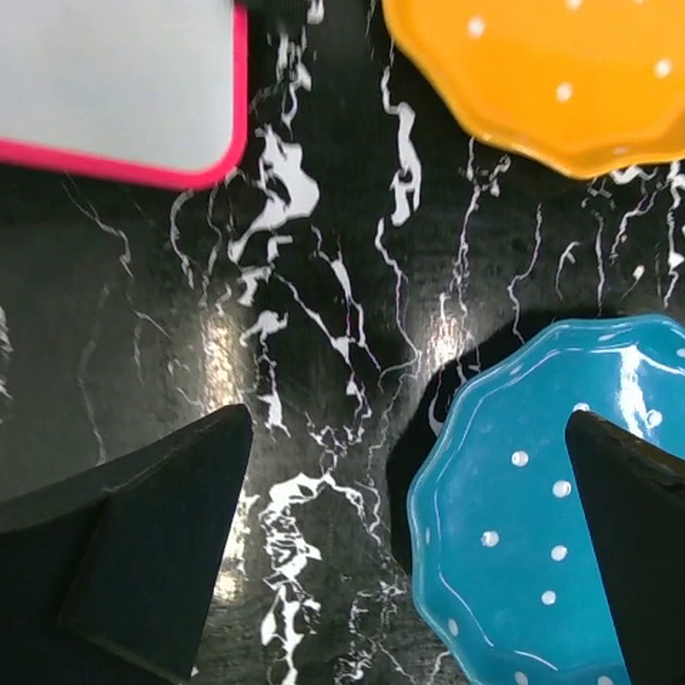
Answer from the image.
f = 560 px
In image terms, to be aligned with the gripper, the orange plate seen at [590, 86] must travel to the left.
To avoid the blue plate seen at [507, 578], the gripper should sidestep left.
the on-screen vertical direction for getting the orange plate seen at [590, 86] to the blue plate seen at [507, 578] is down
